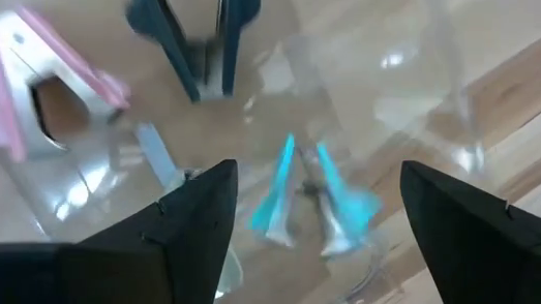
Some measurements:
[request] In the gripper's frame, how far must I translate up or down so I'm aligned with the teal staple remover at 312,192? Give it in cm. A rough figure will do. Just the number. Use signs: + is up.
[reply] -4
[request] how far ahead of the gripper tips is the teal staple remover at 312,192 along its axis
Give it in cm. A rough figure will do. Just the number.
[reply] 6
